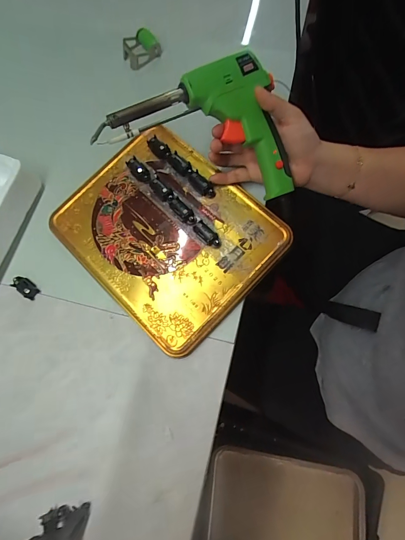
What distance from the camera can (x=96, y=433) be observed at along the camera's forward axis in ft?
1.067

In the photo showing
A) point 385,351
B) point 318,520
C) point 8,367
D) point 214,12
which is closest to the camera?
point 385,351

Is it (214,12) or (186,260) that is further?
(214,12)

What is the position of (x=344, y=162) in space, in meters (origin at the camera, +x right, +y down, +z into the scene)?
(0.161, -0.122, 0.348)

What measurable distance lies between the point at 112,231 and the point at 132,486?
27.3 centimetres

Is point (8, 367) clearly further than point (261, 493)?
No

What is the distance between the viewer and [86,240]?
37.1 cm

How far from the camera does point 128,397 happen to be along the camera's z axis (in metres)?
0.332

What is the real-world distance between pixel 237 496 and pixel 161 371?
2.048 feet

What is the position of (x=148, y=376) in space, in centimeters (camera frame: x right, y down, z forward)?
(-5.9, 11.6, 33.5)

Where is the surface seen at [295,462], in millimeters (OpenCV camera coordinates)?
(224, 463, 742)

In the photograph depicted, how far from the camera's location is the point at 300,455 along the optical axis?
2.426 ft

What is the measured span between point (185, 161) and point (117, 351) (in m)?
0.235

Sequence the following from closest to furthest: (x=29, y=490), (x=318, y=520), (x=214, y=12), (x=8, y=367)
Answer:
(x=29, y=490) → (x=8, y=367) → (x=214, y=12) → (x=318, y=520)

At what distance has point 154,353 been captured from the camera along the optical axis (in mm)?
340

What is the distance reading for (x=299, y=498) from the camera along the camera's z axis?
744 mm

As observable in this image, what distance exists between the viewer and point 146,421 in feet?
1.067

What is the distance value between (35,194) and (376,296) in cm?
45.7

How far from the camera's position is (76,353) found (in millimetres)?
350

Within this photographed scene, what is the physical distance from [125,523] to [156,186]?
1.155 ft

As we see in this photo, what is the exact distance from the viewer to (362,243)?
0.595 m

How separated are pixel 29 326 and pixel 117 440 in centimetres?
16.5

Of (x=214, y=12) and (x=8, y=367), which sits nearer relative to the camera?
(x=8, y=367)
